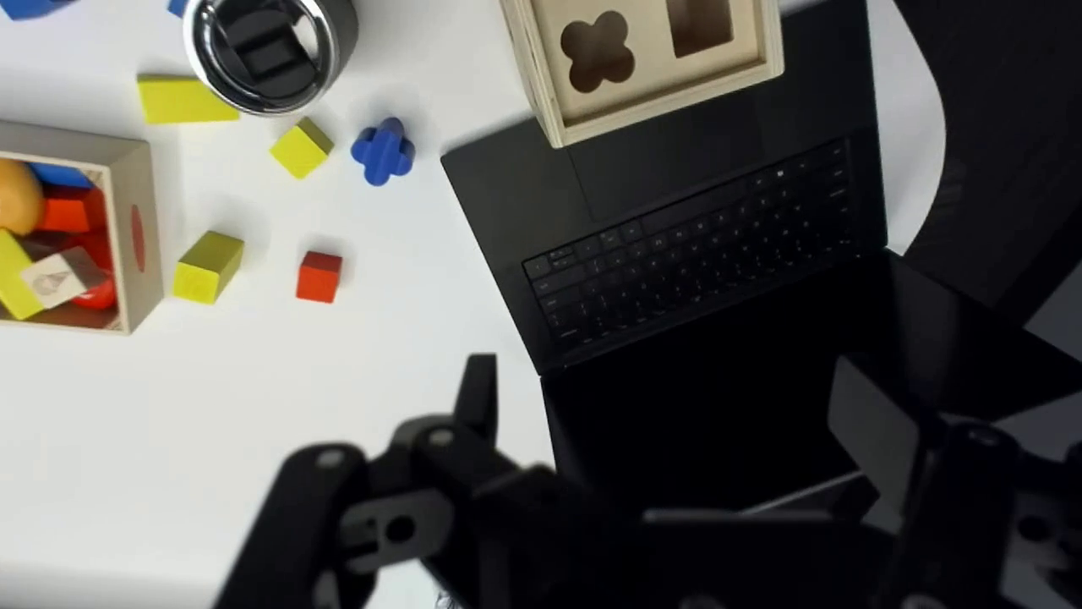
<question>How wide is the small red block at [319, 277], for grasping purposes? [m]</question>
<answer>0.032 m</answer>
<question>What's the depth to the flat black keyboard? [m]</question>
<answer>0.547 m</answer>
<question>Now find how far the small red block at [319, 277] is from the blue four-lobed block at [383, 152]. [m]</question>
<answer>0.125 m</answer>
